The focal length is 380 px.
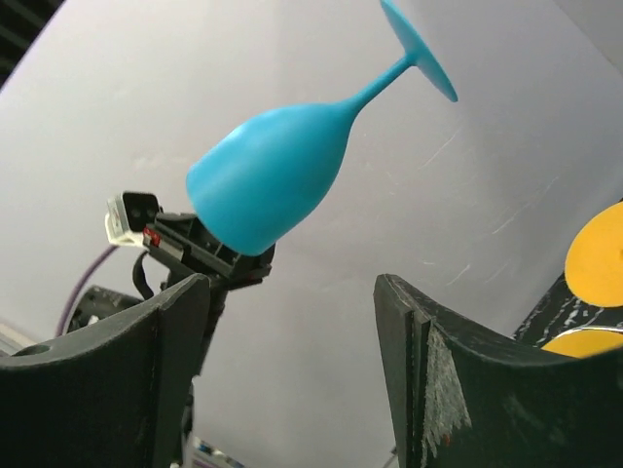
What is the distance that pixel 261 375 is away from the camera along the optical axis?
2.338 ft

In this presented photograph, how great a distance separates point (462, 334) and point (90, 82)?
2.297ft

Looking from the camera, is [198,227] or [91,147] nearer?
[198,227]

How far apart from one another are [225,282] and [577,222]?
0.72 metres

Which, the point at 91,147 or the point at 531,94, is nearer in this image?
the point at 91,147

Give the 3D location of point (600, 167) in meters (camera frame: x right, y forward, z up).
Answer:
(0.545, 0.716, 0.133)

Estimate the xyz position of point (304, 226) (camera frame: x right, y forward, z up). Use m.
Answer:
(-0.014, 0.676, 0.019)

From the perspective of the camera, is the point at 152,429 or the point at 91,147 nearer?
the point at 152,429

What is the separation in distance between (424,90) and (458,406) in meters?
0.68

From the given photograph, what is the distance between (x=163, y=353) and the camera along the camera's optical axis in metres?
0.10

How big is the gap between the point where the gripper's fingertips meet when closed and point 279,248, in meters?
0.53

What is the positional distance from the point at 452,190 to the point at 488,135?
117 millimetres

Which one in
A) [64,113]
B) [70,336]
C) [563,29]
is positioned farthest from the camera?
[563,29]

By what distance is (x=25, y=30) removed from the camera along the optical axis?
193.4 cm

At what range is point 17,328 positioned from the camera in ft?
2.15

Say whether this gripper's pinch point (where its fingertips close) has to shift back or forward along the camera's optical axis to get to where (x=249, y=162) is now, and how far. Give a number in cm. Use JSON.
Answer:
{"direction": "forward", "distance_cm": 8.8}

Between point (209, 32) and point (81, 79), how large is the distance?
217 mm

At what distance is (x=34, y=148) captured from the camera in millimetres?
610

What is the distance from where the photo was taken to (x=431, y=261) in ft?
2.33

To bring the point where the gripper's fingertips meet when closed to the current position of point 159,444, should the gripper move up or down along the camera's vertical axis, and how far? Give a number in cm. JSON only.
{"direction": "down", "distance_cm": 3.6}

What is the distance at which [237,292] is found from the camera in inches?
26.84

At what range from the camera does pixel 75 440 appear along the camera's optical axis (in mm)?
64

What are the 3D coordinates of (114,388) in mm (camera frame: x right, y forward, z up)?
(-38, 74, -29)

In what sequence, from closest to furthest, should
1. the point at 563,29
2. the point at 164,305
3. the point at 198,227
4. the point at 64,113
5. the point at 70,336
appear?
1. the point at 70,336
2. the point at 164,305
3. the point at 198,227
4. the point at 64,113
5. the point at 563,29

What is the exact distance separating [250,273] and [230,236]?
0.07 m

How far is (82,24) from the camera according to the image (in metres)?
0.59

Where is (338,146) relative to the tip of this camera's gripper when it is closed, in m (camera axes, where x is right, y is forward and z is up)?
(0.025, 0.094, 0.074)
